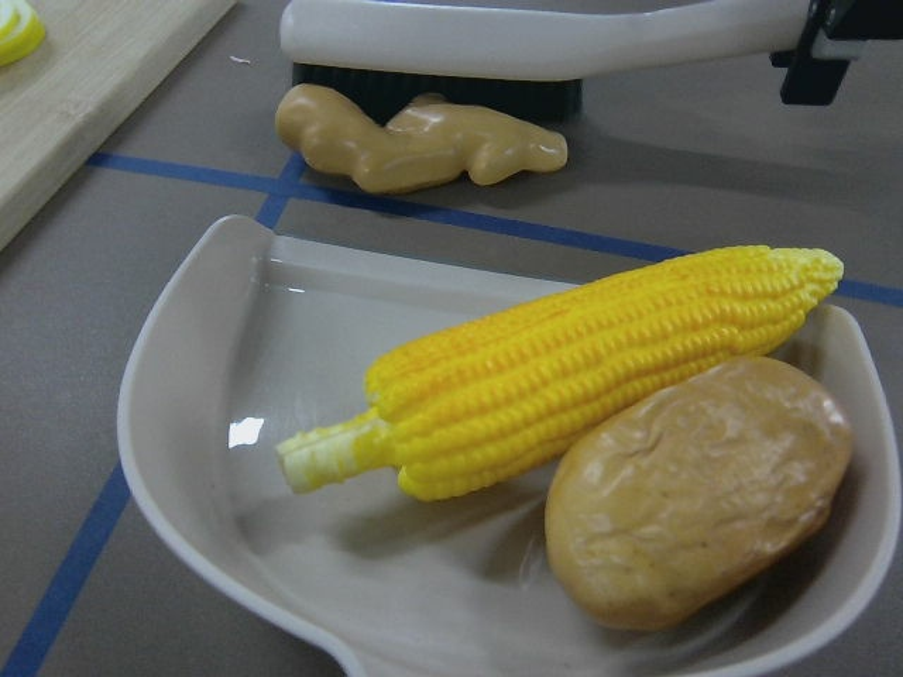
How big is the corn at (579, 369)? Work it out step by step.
Actual span: about 19.3 cm
Edge pixels: (282, 469), (835, 285)
Span in pixels = sqrt((835 - 282)^2 + (469 - 285)^2) = 583 px
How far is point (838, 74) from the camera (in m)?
0.271
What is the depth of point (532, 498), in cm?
21.5
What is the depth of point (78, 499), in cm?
21.4
